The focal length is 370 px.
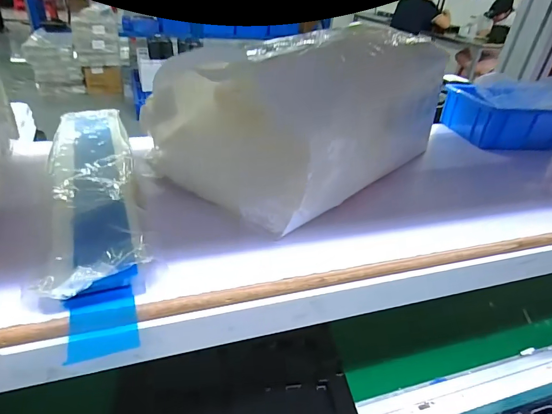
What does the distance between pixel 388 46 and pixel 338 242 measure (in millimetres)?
190

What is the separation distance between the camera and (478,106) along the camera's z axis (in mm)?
554

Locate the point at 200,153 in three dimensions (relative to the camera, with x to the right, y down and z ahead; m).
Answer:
(-0.080, -0.056, 0.387)

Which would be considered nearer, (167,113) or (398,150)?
(167,113)

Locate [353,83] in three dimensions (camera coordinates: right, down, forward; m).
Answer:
(0.067, -0.106, 0.322)

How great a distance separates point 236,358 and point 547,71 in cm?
68.3

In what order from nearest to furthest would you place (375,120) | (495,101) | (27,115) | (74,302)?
(74,302) → (375,120) → (495,101) → (27,115)

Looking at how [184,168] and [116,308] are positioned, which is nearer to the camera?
[116,308]

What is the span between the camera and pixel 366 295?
0.339m

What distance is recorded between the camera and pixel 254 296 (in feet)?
0.929

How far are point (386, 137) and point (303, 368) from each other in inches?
12.07

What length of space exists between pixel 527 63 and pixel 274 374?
0.654 m

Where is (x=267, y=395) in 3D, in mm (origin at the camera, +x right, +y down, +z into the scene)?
(-11, 232, 456)

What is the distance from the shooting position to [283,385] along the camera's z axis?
46.7cm

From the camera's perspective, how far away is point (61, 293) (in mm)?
230

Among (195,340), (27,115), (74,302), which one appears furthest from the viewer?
(27,115)

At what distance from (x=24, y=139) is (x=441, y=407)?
0.759 meters

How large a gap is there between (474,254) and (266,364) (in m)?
0.291

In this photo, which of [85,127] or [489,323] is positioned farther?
[489,323]

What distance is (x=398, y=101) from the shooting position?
39.2 centimetres

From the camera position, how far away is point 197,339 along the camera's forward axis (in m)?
0.294

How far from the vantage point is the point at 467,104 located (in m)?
0.575

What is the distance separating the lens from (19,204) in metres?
0.343
